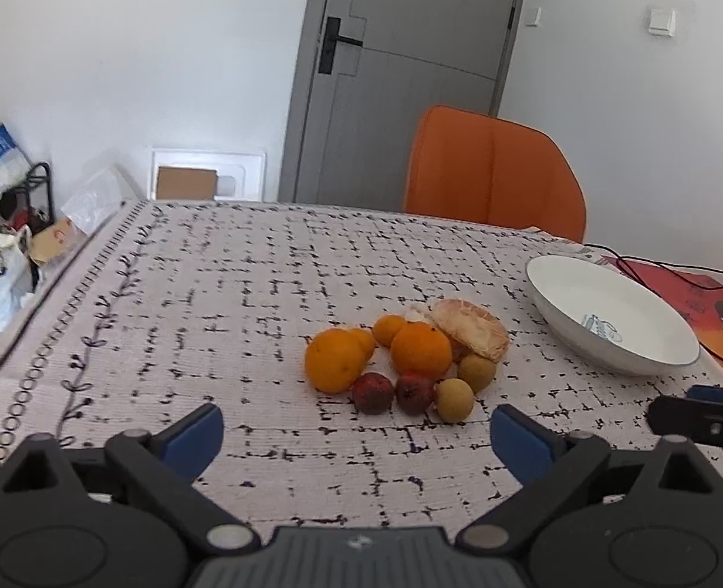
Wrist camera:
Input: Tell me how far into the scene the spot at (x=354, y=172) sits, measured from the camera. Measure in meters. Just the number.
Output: 1.773
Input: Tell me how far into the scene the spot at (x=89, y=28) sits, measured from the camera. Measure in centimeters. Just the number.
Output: 122.5
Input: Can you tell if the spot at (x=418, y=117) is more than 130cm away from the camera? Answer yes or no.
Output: yes
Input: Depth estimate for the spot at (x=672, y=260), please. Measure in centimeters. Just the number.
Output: 94.3
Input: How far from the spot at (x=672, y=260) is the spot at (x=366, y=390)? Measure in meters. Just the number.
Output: 1.082
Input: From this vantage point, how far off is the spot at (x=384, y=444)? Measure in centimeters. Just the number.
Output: 23.8
